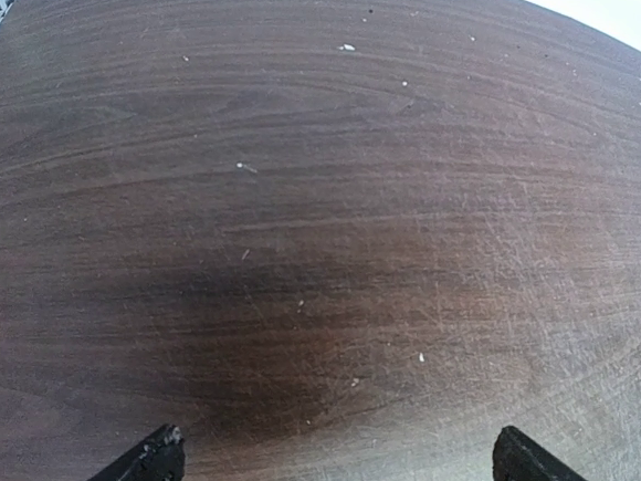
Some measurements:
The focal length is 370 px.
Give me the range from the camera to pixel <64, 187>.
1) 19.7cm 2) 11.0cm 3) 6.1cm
1
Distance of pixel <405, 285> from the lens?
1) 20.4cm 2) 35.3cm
1
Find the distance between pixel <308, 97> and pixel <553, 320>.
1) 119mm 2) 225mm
2
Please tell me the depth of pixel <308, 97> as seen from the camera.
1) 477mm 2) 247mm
2
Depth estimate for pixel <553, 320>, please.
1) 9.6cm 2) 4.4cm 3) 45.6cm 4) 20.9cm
4
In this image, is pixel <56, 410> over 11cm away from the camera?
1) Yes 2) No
1
